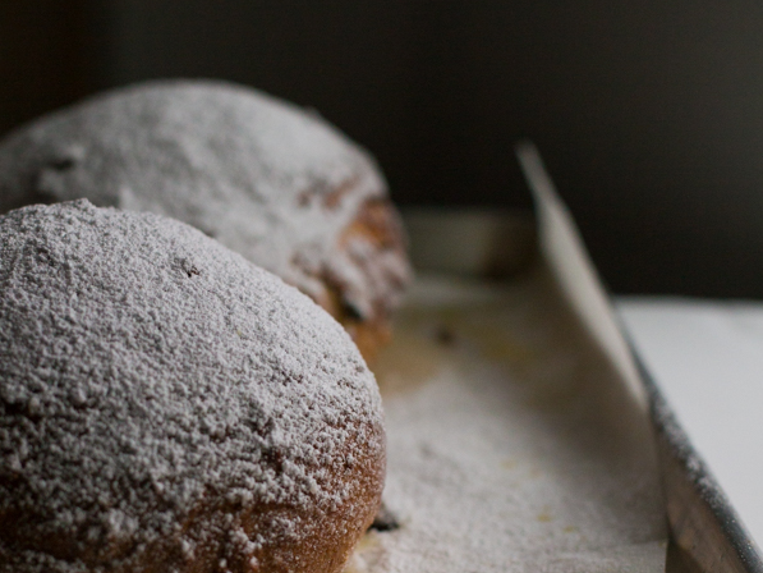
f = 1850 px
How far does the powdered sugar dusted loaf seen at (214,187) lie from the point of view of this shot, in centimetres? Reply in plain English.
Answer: The powdered sugar dusted loaf seen at (214,187) sits 63.3 centimetres from the camera.
